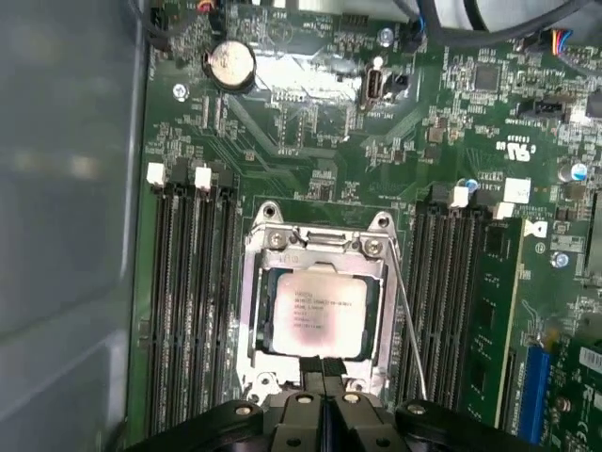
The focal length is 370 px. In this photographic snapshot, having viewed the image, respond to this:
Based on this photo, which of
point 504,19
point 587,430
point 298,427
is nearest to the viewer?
point 298,427

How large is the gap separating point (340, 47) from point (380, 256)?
0.339ft

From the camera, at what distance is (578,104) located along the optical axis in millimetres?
186

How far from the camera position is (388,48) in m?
0.18

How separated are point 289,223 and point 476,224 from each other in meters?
0.09

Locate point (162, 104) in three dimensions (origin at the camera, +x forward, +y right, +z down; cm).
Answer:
(17.7, -6.7, -6.0)

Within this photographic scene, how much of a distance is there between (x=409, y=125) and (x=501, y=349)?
4.38 inches

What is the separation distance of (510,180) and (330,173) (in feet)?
0.30

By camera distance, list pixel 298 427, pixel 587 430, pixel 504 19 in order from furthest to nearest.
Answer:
pixel 504 19 → pixel 587 430 → pixel 298 427

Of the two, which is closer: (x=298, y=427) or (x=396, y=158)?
(x=298, y=427)

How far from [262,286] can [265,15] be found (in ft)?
0.43

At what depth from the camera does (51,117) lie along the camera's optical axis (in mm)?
111

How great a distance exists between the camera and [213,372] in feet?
0.61

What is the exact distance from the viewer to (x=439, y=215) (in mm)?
179

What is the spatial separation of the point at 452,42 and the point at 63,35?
0.15 meters

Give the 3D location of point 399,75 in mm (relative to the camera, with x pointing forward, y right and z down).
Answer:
(173, 46, -72)

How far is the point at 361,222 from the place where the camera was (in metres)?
0.18

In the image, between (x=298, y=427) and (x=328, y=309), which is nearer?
(x=298, y=427)

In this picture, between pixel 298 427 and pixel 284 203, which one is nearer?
pixel 298 427

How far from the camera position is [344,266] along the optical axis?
0.18 m

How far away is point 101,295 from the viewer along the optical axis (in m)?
0.16

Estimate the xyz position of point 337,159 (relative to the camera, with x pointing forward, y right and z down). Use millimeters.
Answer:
(183, 18, -35)

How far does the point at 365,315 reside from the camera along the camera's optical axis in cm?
18.3
